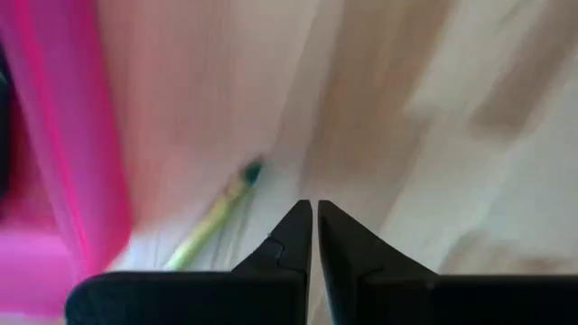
Prompt: How far does the camera sit from the yellow-green pencil at (215, 219)?
Response: 13 centimetres.

Prompt: Could you work out the distance between pixel (82, 37) and pixel (178, 23)?
Response: 4 centimetres.

Prompt: What is the depth value of pixel (396, 116)?
Response: 11 centimetres.

Prompt: Work out whether pixel (515, 25) or pixel (267, 225) is the more distant one.
Response: Pixel (267, 225).

Prompt: How far off is pixel (178, 23) from whoever took this picture?
Response: 11 centimetres.

Prompt: How far away does pixel (431, 41) sit from the point where this was shot?
Response: 10 centimetres.

